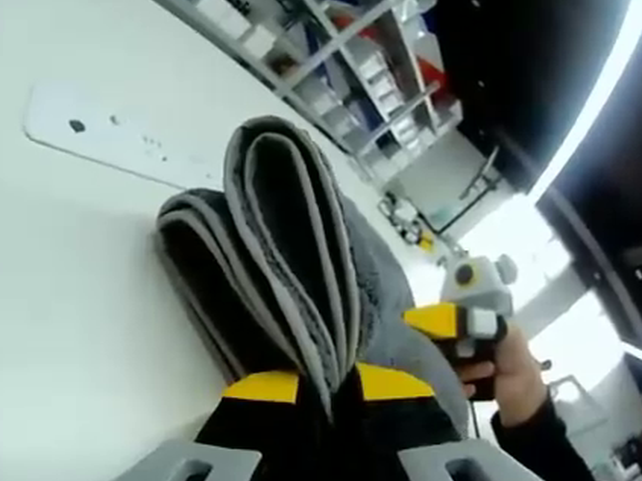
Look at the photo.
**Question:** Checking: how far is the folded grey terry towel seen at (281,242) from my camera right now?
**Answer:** 10.9 cm

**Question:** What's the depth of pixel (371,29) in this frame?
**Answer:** 284.0 cm

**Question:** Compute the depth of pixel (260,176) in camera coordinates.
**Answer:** 11.4 cm

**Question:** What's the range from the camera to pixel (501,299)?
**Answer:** 28.6 cm

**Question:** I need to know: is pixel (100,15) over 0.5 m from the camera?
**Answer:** No

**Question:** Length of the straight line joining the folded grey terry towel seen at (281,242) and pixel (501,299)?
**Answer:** 27.0 cm

